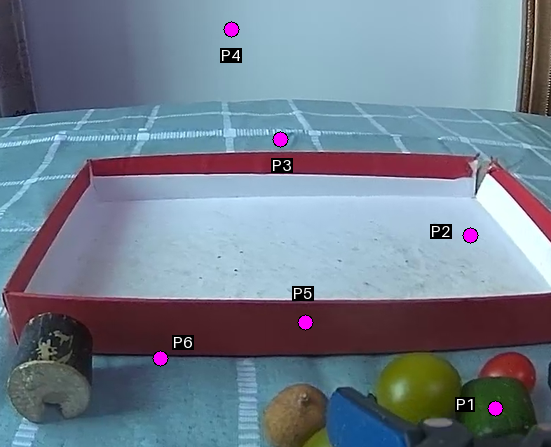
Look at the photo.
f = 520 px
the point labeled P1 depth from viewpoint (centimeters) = 17.7
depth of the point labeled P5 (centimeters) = 22.4
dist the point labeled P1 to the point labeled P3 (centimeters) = 39.2
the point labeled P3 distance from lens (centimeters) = 53.0
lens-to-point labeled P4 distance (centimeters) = 115.9
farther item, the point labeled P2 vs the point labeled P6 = point labeled P2
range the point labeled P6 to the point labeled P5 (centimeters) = 6.9
